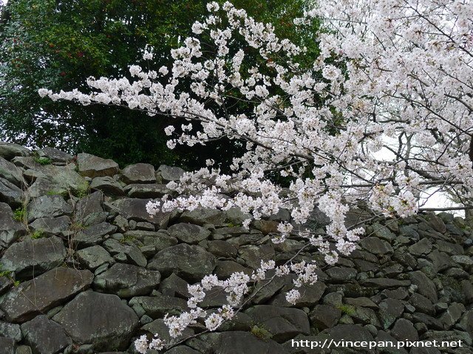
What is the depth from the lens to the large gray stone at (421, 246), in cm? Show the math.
Edges: (411, 254), (430, 242)
Actual span across the view ≈ 36.4 cm
Span in the image = √((430 - 411)² + (254 - 242)²) = 22 px
Focal length ≈ 390 px
Distance from the camera = focal length · actual span / span in the image = 390 · 36.4 / 22 = 645.3 cm
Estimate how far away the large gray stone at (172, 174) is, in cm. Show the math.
Edges: (156, 170), (182, 175)
Actual span across the view ≈ 35.5 cm
Span in the image = √((182 - 156)² + (175 - 170)²) = 26 px
Distance from the camera = focal length · actual span / span in the image = 390 · 35.5 / 26 = 532.5 cm
